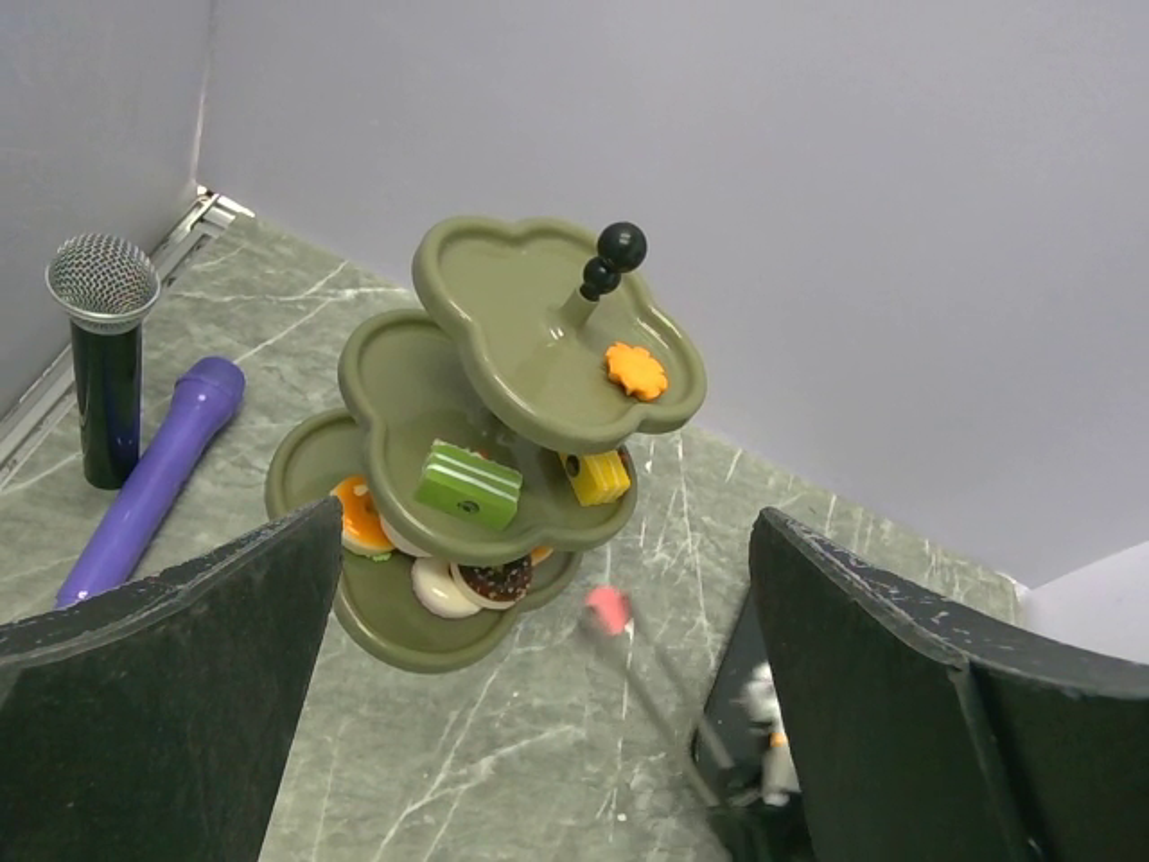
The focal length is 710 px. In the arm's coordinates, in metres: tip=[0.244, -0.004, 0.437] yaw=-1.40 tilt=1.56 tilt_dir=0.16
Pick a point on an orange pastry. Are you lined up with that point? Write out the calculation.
Orange pastry: at (632, 367)
Where the gripper would land, going straight down: (255, 831)
Error right in the image ≈ 0.125 m
Error up in the image ≈ 0.233 m
Image right, in the arm's axes = (cos(yaw), sin(yaw)) = (cos(-1.40), sin(-1.40)) = (0.170, -0.985)
Image up, in the arm's axes = (-sin(yaw), cos(yaw)) = (0.985, 0.170)
Move = error right × image right + error up × image up = 0.125 × (0.170, -0.985) + 0.233 × (0.985, 0.170) = (0.251, -0.084) m
Goal = tip + move = (0.244, -0.004) + (0.251, -0.084) = (0.495, -0.088) m
Distance to move = √(0.251² + (-0.084)²) = 0.265 m
Lined up (within 0.02 m)? 0.265 ≥ 0.02, so no
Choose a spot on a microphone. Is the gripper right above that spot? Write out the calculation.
Microphone: at (105, 282)
Where the gripper would land, going straight down: (255, 831)
Error right in the image ≈ -0.166 m
Error up in the image ≈ 0.212 m
Image right, in the arm's axes = (cos(yaw), sin(yaw)) = (cos(-1.40), sin(-1.40)) = (0.170, -0.985)
Image up, in the arm's axes = (-sin(yaw), cos(yaw)) = (0.985, 0.170)
Move = error right × image right + error up × image up = -0.166 × (0.170, -0.985) + 0.212 × (0.985, 0.170) = (0.181, 0.200) m
Goal = tip + move = (0.244, -0.004) + (0.181, 0.200) = (0.425, 0.196) m
Distance to move = √(0.181² + 0.200²) = 0.270 m
Lined up (within 0.02 m)? 0.270 ≥ 0.02, so no
